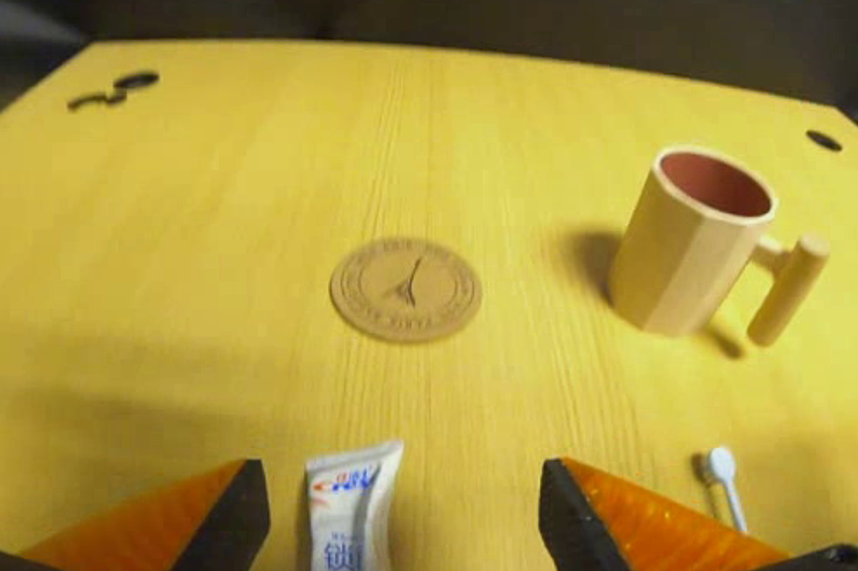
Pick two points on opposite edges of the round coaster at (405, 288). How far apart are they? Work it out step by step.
Real size ≈ 9.6 cm
Opposite edges: (329, 292), (481, 292)
Size in the image = 481 − 329 = 152 px
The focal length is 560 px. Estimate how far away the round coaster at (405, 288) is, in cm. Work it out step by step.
Distance = focal length × real size / size in the image = 560 × 9.6 / 152 = 35.4 cm
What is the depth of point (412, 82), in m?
0.59
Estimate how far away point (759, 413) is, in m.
0.28
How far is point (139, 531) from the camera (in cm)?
9.3
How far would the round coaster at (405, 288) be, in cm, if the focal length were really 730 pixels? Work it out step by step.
Distance = focal length × real size / size in the image = 730 × 9.6 / 152 = 46.1 cm
